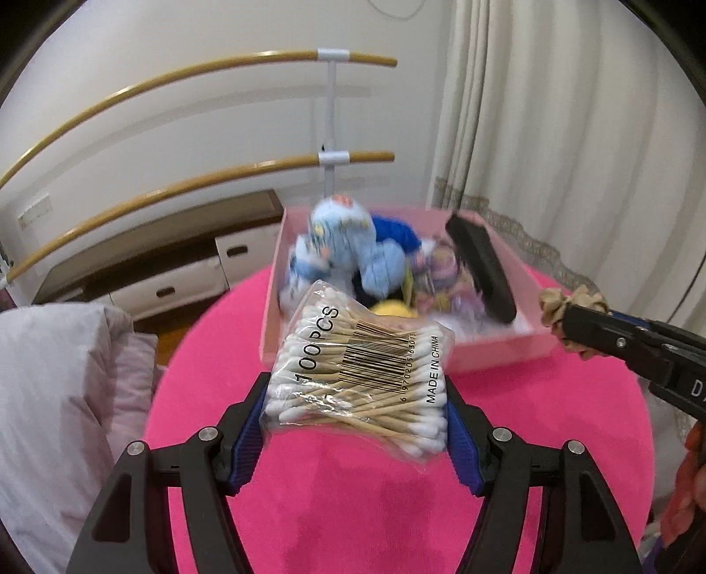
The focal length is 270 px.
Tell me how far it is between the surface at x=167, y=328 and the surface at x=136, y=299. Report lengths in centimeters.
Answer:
26.6 centimeters.
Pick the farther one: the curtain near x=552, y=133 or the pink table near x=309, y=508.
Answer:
The curtain.
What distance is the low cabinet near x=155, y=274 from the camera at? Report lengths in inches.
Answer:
34.6 inches.
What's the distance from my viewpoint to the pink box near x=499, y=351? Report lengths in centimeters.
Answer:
22.2 centimeters.
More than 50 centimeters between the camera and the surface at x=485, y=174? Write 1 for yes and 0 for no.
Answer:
1
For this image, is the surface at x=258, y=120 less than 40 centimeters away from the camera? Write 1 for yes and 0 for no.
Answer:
0
